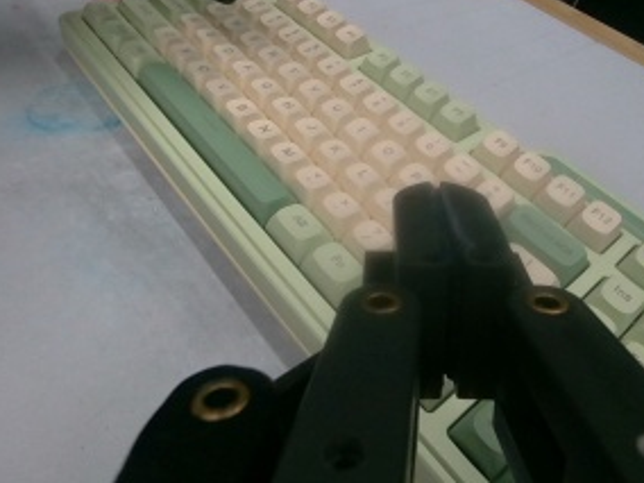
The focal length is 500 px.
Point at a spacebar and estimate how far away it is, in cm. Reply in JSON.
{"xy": [246, 173], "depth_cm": 20.4}
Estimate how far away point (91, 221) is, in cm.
20.7
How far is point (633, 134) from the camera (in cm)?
33.7
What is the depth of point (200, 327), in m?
0.18
